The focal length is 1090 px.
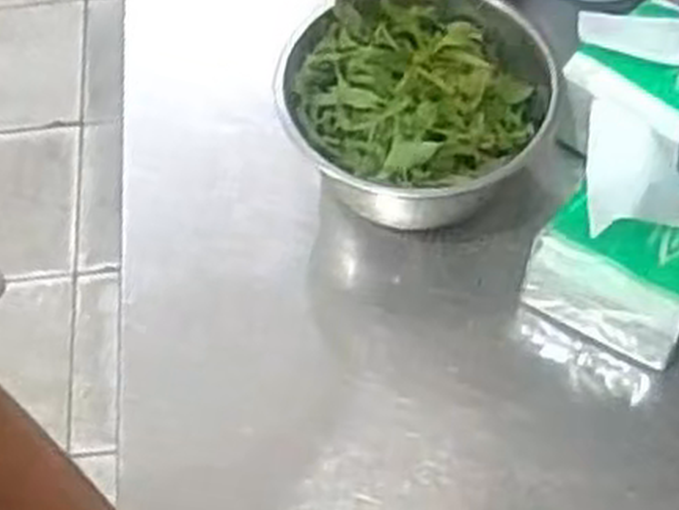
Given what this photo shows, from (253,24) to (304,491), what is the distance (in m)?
0.415

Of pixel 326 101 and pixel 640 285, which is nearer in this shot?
pixel 640 285

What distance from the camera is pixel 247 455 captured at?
63.5 cm

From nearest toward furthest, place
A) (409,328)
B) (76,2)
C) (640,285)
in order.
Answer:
(640,285)
(409,328)
(76,2)

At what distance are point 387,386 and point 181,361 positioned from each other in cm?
12.9

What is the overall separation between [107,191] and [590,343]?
132.3 cm

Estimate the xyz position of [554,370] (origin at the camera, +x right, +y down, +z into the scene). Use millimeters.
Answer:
(128, 69, 651)

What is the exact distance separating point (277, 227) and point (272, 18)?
9.09 inches

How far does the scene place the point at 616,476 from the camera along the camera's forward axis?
2.010 feet

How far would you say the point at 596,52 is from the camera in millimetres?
684

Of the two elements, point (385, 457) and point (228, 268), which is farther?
point (228, 268)

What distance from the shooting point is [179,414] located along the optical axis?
0.653 metres

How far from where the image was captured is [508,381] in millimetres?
643

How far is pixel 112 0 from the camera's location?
2.004 m

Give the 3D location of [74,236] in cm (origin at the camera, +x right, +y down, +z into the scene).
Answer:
(-44.3, -3.0, 183.4)

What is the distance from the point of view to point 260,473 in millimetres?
627

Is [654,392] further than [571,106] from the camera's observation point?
No

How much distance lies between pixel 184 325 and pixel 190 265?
46 mm

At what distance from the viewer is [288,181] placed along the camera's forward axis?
75.9cm

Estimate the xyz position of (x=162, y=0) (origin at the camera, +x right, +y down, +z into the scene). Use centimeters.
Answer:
(-14.4, -20.7, 89.4)

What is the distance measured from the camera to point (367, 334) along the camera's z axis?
0.679 meters

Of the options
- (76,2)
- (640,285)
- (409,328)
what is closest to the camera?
(640,285)

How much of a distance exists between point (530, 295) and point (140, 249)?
0.852 ft
